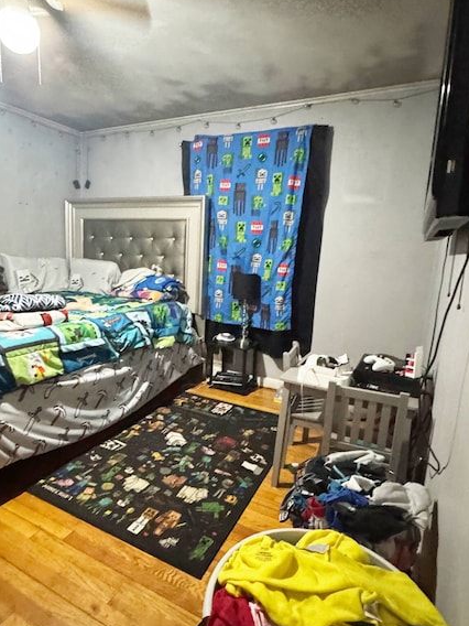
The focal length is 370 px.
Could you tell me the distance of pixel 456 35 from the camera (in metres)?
0.83

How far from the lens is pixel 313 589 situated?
2.34ft

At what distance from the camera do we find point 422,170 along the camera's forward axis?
2.69 metres

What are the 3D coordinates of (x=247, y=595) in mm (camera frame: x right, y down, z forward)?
(22, 565, 746)

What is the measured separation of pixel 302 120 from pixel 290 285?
1299mm

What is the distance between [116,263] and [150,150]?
1146mm

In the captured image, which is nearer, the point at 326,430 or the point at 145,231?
the point at 326,430

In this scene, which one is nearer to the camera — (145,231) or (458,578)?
(458,578)

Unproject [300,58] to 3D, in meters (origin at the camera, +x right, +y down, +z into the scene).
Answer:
(0.39, -1.54, 2.28)

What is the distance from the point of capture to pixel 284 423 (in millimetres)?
1913

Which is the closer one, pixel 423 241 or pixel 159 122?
pixel 423 241

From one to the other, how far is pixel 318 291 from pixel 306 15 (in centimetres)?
182

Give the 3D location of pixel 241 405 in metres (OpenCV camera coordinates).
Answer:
(0.04, 0.72, 2.91)

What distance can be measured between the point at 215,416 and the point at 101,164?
9.36 ft

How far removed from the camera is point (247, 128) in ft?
10.3

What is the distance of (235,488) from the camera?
1902 millimetres

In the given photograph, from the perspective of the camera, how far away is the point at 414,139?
2679mm

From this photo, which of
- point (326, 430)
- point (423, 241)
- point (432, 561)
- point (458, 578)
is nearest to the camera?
point (458, 578)

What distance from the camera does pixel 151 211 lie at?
3.44 metres

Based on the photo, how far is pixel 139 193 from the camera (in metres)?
3.65

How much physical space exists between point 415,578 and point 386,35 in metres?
2.46

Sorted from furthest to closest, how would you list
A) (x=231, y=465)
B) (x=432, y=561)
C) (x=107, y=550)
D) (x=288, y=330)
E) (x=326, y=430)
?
(x=288, y=330) → (x=231, y=465) → (x=326, y=430) → (x=107, y=550) → (x=432, y=561)

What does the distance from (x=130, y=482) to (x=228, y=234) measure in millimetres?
2126
